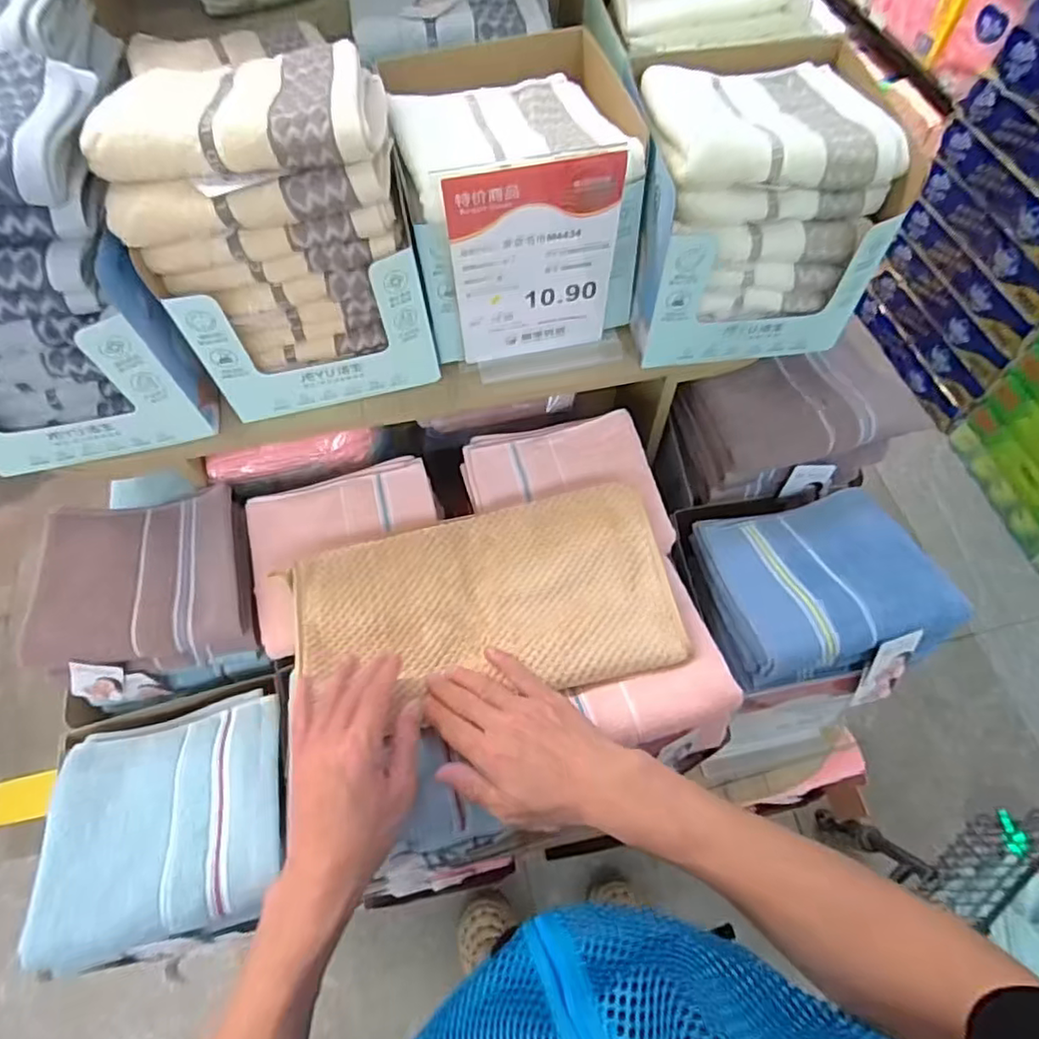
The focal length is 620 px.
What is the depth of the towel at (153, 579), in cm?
60.4
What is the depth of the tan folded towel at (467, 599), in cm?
57.3
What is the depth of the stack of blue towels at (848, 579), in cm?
60.0
